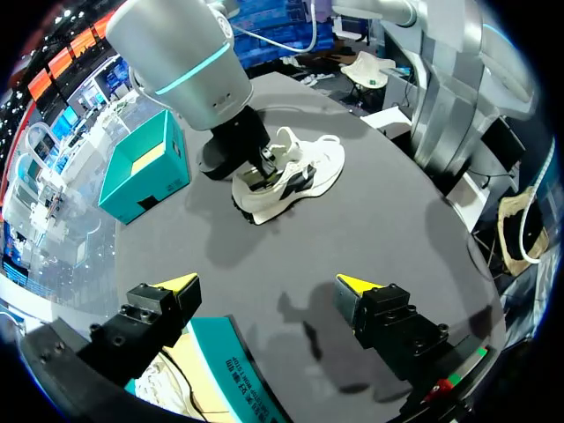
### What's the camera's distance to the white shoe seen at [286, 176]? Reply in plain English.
The white shoe seen at [286, 176] lies at roughly 35.5 cm from the camera.

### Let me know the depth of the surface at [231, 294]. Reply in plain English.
The distance from the camera to the surface at [231, 294] is 34.9 cm.

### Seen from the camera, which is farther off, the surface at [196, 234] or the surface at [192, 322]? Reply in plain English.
Between the surface at [192, 322] and the surface at [196, 234], the one that lies farther from the camera is the surface at [196, 234].

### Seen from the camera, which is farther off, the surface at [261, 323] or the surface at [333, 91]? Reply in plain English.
Of the two, the surface at [261, 323] and the surface at [333, 91], the farther is the surface at [333, 91].

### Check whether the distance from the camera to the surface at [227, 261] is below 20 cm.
no

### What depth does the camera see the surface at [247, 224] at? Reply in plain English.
The depth of the surface at [247, 224] is 42.4 cm.

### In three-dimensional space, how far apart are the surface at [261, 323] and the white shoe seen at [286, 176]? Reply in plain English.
Measured in 3D, the distance from the surface at [261, 323] to the white shoe seen at [286, 176] is 29.0 cm.

